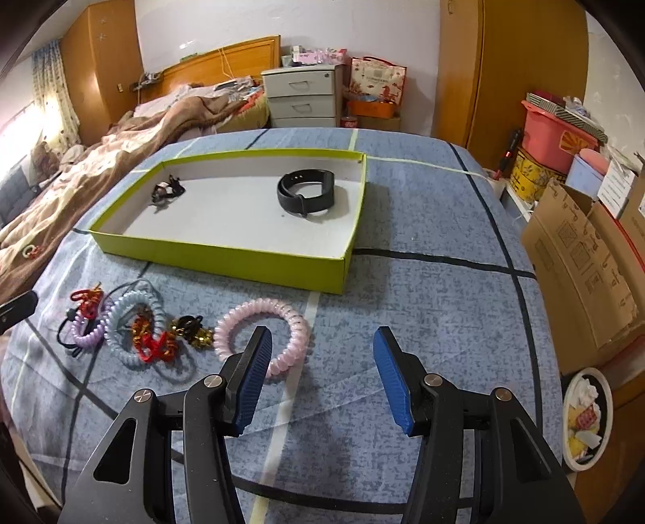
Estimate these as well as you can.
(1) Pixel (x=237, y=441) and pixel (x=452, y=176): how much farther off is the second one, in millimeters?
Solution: 156
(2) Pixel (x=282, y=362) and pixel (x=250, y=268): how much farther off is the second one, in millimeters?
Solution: 28
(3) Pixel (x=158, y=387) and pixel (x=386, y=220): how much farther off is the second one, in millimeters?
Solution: 87
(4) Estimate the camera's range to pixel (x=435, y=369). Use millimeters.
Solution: 120
